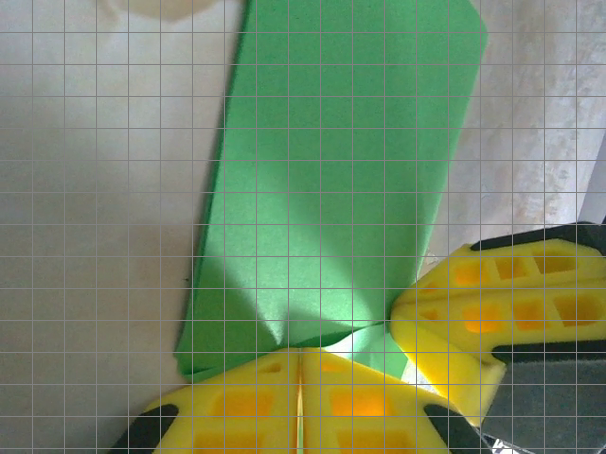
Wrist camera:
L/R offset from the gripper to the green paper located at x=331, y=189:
0.007 m to the right
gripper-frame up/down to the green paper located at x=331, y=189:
0.042 m up
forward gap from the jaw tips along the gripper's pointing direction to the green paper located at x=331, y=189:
0.013 m
